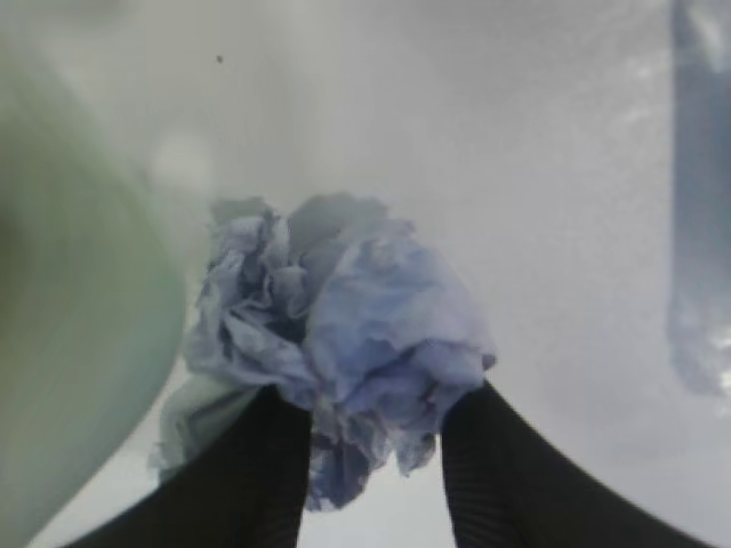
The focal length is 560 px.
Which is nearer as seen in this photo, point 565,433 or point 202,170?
point 202,170

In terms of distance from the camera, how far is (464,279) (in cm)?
13.0

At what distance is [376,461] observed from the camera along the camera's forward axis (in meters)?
0.107

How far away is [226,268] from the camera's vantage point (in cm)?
11.2

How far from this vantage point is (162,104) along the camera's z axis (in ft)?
0.379

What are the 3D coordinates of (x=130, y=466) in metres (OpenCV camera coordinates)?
(-0.061, 0.054, 0.146)

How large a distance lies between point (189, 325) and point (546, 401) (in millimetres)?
88

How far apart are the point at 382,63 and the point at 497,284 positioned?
2.20 inches

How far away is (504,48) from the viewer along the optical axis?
0.374 ft

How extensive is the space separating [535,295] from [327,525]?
84 mm

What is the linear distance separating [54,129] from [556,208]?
0.108m

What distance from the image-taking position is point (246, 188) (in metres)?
0.122

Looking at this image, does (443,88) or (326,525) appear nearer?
(443,88)

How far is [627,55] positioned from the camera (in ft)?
0.377

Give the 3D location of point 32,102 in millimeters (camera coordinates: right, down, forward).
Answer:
(-67, -31, 114)

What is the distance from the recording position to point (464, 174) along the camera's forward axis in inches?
4.81

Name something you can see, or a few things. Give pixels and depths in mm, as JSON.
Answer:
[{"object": "green plate", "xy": [69, 343], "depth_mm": 125}]
